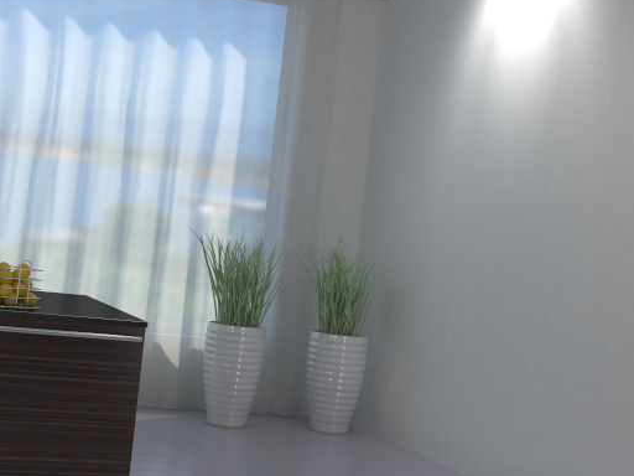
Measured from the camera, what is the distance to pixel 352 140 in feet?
26.3

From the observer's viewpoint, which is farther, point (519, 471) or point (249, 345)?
point (249, 345)

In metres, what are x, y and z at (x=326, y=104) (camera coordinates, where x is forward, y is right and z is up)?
(7.82, 0.06, 0.95)

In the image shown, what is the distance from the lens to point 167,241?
24.5 ft

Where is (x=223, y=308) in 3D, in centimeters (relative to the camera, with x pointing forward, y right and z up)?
(704, -60, -45)

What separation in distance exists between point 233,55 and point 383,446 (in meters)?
2.83

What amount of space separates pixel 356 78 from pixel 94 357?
15.0 feet

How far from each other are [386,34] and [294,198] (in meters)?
1.37

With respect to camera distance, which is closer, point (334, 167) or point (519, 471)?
point (519, 471)

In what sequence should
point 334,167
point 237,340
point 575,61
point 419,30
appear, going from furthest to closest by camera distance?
point 334,167 > point 419,30 > point 237,340 > point 575,61

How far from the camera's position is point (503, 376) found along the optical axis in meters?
6.08

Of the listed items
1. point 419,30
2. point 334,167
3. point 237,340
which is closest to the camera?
point 237,340

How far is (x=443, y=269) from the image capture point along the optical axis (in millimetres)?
6816

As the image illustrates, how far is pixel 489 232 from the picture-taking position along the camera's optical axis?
637 cm

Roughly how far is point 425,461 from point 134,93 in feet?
10.0

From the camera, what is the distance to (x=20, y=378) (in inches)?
148

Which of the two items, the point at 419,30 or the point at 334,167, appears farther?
the point at 334,167

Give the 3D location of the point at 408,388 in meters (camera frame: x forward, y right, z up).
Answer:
(7.09, 0.58, -0.96)

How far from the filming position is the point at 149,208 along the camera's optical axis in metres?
7.36

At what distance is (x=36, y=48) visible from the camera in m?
7.07

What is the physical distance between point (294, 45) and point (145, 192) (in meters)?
1.49

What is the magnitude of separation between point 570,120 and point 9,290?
3163 millimetres

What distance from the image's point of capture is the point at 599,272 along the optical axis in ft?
17.7
